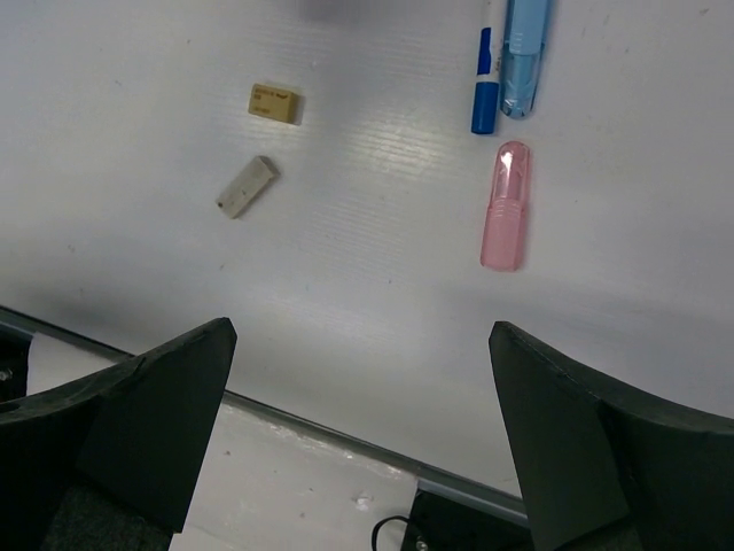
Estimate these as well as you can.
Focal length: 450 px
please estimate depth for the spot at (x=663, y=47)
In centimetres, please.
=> 26.6 cm.
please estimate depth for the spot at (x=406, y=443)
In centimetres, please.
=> 36.1 cm.
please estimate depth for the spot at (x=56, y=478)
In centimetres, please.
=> 7.0 cm.
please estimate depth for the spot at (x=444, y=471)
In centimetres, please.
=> 35.8 cm.
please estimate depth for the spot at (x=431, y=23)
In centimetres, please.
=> 29.9 cm.
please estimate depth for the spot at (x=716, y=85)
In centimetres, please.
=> 26.2 cm.
